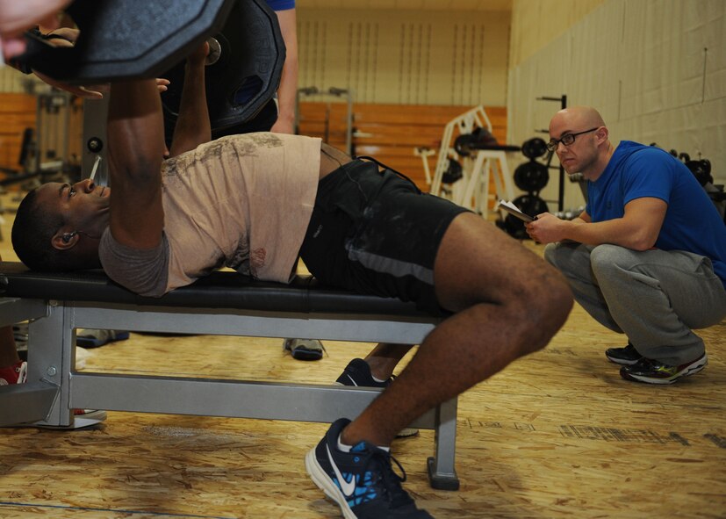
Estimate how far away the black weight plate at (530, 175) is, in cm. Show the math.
Endpoints: (512, 176), (549, 176)
Actual span ≈ 33.0 cm
Span in the image = 549 - 512 = 37 px
Focal length ≈ 720 px
Depth = focal length * actual span / span in the image = 720 * 33.0 / 37 = 642.2 cm
